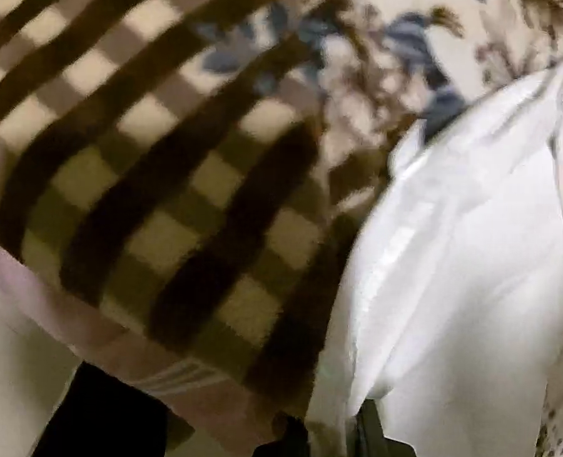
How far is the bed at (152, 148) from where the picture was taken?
Approx. 126 millimetres.

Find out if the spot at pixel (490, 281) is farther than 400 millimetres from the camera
No.

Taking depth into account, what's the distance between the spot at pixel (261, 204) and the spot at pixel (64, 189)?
Approx. 72 millimetres.

